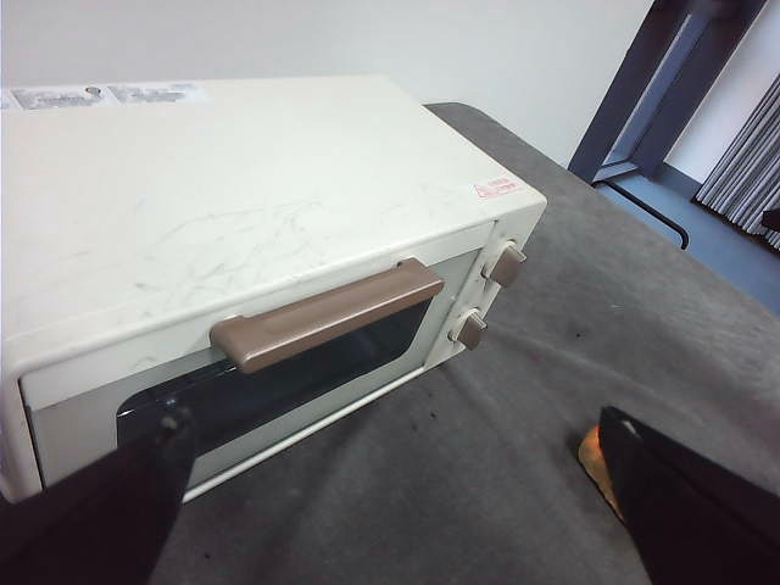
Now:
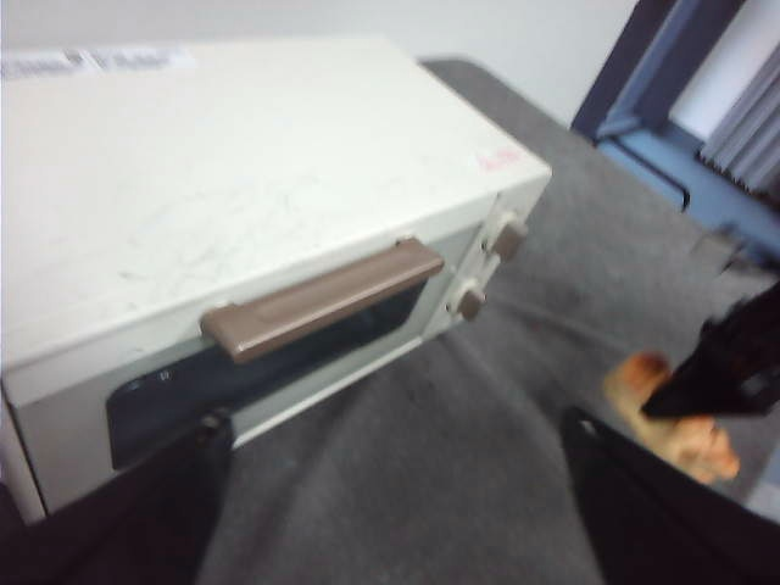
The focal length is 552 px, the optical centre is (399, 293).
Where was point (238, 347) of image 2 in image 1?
[246, 356]
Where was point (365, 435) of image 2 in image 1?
[367, 464]
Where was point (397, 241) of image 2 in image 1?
[399, 262]
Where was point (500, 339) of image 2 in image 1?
[502, 370]
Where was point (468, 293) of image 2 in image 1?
[469, 320]
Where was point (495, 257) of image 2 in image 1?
[495, 285]
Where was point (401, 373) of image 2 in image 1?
[404, 402]
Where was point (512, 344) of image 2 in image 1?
[514, 375]
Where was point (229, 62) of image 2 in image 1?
[240, 99]
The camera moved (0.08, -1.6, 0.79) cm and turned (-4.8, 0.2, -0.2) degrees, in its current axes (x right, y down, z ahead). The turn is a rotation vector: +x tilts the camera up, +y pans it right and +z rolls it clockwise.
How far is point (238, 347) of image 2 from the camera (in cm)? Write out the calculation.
Match in image 1: (246, 356)
Lens distortion: small
Corrected for the turn = (246, 356) rotated by (4.8, -0.2, 0.2) degrees = (245, 309)
Shift in y = 309 − 347 = -38 px
Pixels from centre = 309 − 293 = 16 px
Depth = (focal length × move down − pixels from centre × move ahead) / shift = (552 × (-1.6) − 16 × 0.79) / (-38) = (-883.2 − 12.64) / (-38) = -895.84 / (-38) = 23.6 cm
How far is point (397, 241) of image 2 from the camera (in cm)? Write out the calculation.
Match in image 1: (399, 262)
Lens distortion: small
Corrected for the turn = (399, 262) rotated by (4.8, -0.2, 0.2) degrees = (397, 215)
Shift in y = 215 − 241 = -26 px
Pixels from centre = 215 − 293 = -78 px
Depth = (focal length × move down − pixels from centre × move ahead) / shift = (552 × (-1.6) − (-78) × 0.79) / (-26) = (-883.2 − (-61.62)) / (-26) = -821.58 / (-26) = 31.6 cm
